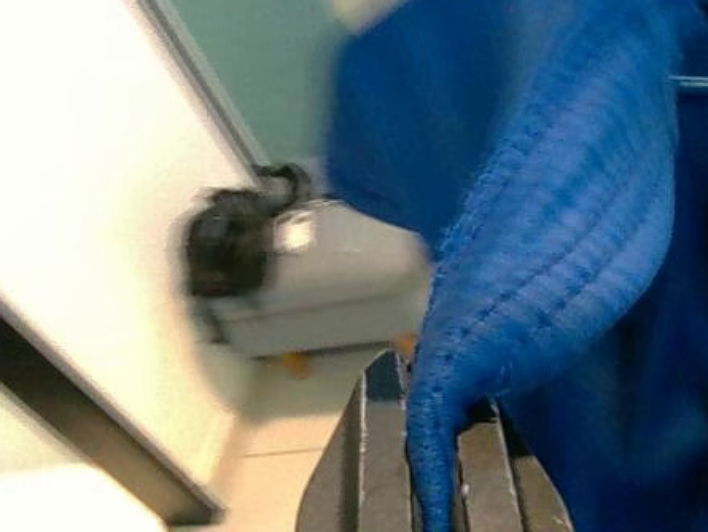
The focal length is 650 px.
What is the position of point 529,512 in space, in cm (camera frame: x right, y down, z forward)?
(1.9, 2.7, 6.9)

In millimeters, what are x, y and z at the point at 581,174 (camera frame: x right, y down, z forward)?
(32, -13, 92)

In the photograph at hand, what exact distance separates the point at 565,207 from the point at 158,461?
1126 millimetres

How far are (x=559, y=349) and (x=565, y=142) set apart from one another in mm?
32

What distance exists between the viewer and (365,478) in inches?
2.75

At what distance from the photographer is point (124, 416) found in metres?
1.048

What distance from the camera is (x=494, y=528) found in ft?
0.220

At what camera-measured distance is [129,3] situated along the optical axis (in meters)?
1.205

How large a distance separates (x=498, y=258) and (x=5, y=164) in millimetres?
1005

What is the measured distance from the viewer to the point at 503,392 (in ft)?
0.263

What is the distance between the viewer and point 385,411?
0.077m

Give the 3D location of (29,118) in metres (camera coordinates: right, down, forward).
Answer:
(-0.488, -0.221, 0.978)

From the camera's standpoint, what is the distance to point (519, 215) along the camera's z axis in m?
0.088

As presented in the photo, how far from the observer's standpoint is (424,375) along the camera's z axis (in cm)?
7.8

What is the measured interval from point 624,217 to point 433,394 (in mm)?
40

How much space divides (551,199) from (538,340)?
0.069 feet

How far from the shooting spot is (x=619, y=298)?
8.7 cm
